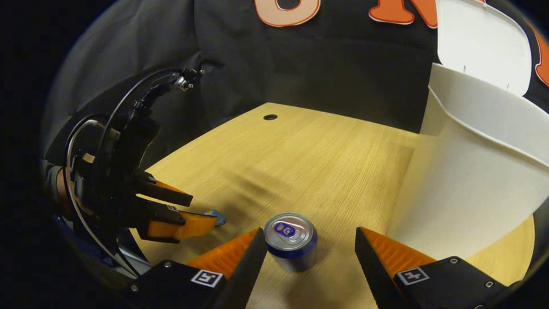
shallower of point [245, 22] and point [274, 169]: Point [274, 169]
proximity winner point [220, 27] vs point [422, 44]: Point [422, 44]
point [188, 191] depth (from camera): 14.8 in
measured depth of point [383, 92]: 17.5 in
